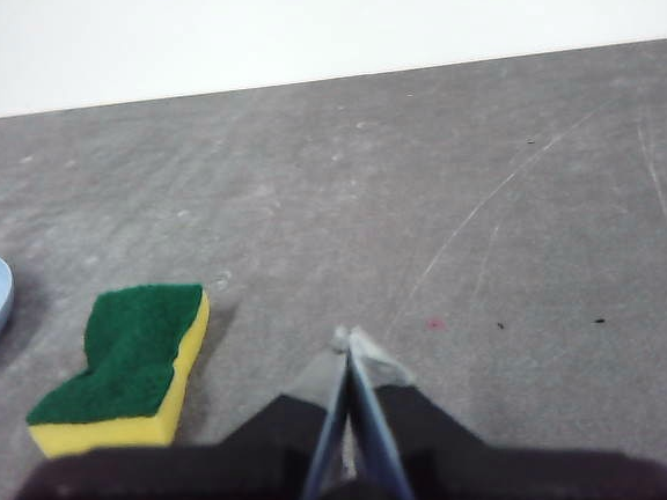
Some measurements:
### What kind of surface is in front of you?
A scratched, dark grey flat surface

### Report the depth value at the spot at pixel column 65, row 441. In cm, please.
25cm.

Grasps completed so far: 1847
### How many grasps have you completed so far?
1847 grasps

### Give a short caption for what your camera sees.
Sponge on a scuffed grey surface

### Judging from the image, how far is the spot at pixel column 65, row 441 from the spot at pixel column 237, row 199, in cm?
27cm.

### Okay, the sponge located at column 127, row 368 versus the spot at pixel column 237, row 199: which one's closer to the camera?
The sponge located at column 127, row 368.

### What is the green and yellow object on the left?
It's a sponge with a green scouring side.

### Measure the straight-line distance from the sponge located at column 127, row 368 to the spot at pixel column 56, row 250. In cm, please.
24cm.

